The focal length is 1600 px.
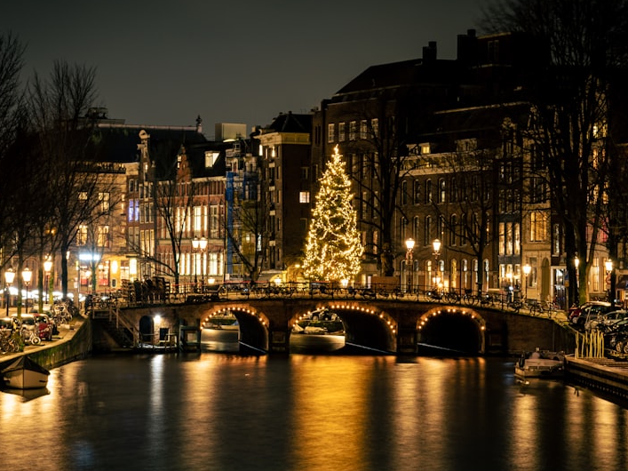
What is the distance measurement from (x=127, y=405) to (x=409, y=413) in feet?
41.0

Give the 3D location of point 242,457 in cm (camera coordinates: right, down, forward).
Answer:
(-237, 739, 5310)

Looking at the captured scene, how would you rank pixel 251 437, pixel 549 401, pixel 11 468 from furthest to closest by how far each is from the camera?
pixel 549 401, pixel 251 437, pixel 11 468

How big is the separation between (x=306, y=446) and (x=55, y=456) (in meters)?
8.91

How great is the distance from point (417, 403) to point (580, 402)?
7219 mm

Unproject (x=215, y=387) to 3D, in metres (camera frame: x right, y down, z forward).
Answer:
(-4.93, 7.57, 79.67)

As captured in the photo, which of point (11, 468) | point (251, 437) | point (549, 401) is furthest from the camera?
point (549, 401)

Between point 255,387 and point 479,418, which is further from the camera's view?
point 255,387

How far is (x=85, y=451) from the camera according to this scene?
178 ft

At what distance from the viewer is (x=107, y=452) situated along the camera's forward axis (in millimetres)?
54020

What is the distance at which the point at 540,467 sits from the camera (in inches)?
2010

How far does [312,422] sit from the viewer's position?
63845 mm

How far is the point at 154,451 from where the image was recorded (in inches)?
2149

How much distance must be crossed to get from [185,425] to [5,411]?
7702mm

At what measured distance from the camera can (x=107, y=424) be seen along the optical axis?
62.5m

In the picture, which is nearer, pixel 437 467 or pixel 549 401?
pixel 437 467

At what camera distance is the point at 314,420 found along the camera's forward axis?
2541 inches

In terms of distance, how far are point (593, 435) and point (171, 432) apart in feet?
51.6

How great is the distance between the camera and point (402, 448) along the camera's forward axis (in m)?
55.6

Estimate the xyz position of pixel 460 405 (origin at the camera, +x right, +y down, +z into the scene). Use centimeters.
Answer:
(645, 749, 7014)

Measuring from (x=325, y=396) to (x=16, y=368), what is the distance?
14.3 metres

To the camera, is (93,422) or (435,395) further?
(435,395)

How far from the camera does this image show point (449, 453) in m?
54.3
